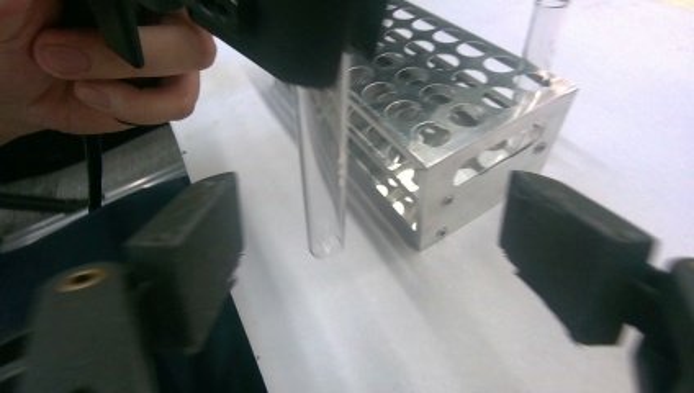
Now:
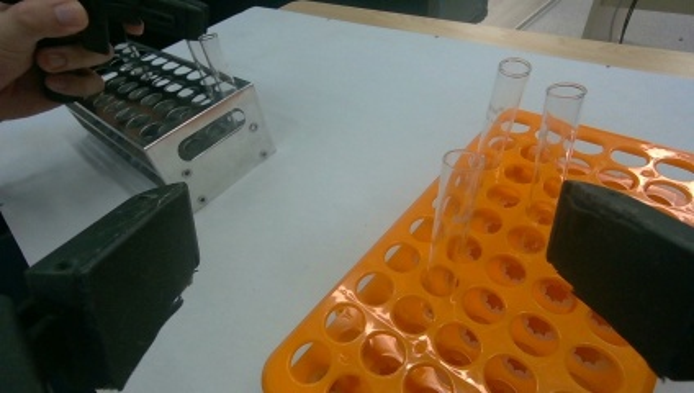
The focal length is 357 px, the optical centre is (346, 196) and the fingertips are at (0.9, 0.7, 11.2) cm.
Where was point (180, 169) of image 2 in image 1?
[446, 195]
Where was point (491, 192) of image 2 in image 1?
out of view
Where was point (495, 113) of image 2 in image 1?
out of view
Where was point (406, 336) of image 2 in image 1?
out of view
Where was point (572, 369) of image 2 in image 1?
out of view
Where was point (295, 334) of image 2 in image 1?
out of view
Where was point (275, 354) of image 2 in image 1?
out of view
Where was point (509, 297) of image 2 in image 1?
out of view
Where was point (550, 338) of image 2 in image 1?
out of view
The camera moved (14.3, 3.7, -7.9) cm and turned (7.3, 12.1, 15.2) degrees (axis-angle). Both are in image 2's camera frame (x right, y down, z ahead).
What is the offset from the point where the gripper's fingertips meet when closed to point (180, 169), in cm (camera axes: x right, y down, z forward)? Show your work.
In image 1: (446, 195)
Lens distortion: small
Corrected for the turn = (446, 195) rotated by (-7.3, -12.1, -15.2) degrees = (371, 224)
Parallax in x = 371 - 180 = 191 px
Pixels from centre = 371 - 346 = 25 px
Depth = (focal length * move right - pixels from centre * move ahead) / parallax = (357 * 14.3 - 25 * (-7.9)) / 191 = (5105.1 - (-197.5)) / 191 = 5302.6 / 191 = 27.8 cm
Right of the camera = (x - centre x) * depth / focal length = (180 - 346) * 27.8 / 357 = -12.9 cm
Down from the camera = (y - centre y) * depth / focal length = (169 - 196) * 27.8 / 357 = -2.1 cm
From the fingertips = (right, down, depth) - fingertips = (-12.9, -2.1, 27.8) - (0.9, 0.7, 11.2) = (-13.8, -2.8, 16.6) cm
Would the fingertips close on that exact spot? no
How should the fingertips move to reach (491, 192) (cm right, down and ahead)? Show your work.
In image 1: out of view, so can't triangulate
Depth: about 20.7 cm
Right of the camera = (x - centre x) * depth / focal length = (491 - 346) * 20.7 / 357 = 8.4 cm
Down from the camera = (y - centre y) * depth / focal length = (192 - 196) * 20.7 / 357 = -0.2 cm
From the fingertips = (right, down, depth) - fingertips = (8.4, -0.2, 20.7) - (0.9, 0.7, 11.2) = (7.5, -0.9, 9.5) cm
Would the fingertips close on that exact spot? no
